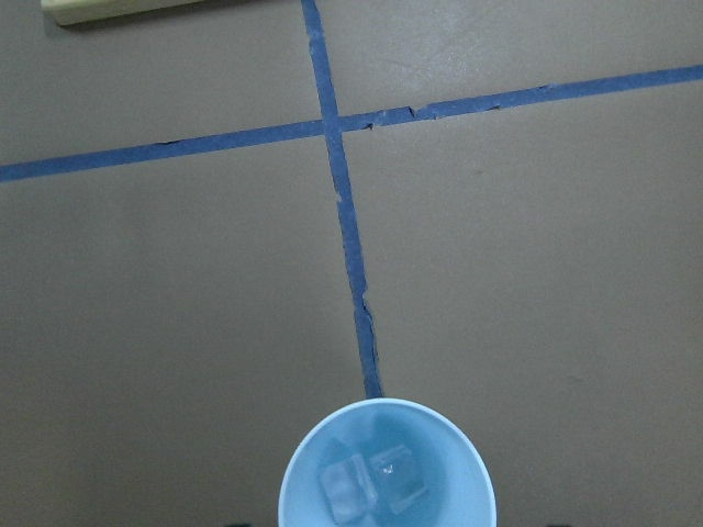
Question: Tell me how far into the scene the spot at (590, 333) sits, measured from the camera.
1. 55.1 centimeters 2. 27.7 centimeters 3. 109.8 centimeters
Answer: 2

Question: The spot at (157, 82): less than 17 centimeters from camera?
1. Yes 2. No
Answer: 2

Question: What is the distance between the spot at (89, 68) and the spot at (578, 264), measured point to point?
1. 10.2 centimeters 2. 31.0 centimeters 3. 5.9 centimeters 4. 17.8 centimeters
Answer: 2

